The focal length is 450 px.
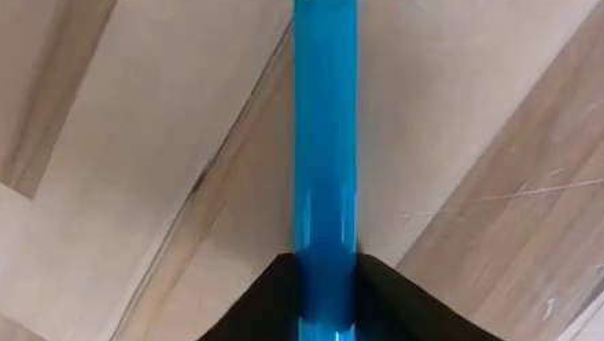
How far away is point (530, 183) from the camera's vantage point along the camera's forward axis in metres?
0.089

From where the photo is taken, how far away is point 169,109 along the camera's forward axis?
88 mm

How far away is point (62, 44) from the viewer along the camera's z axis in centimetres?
8.6

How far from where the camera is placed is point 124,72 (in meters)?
0.087

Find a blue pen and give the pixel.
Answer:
(324, 139)

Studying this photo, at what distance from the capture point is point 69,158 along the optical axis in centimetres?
9.2

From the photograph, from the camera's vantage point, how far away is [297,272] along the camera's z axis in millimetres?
89

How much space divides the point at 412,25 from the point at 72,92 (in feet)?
0.220

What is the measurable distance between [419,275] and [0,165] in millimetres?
93

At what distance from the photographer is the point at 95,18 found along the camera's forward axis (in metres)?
0.084

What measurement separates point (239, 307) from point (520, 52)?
6.8cm

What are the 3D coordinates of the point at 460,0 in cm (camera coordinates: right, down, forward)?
(2.8, -3.0, 8.1)

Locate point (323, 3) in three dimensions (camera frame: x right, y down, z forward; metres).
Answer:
(0.004, -0.029, 0.080)

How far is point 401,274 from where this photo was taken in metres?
0.090

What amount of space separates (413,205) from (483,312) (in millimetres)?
30
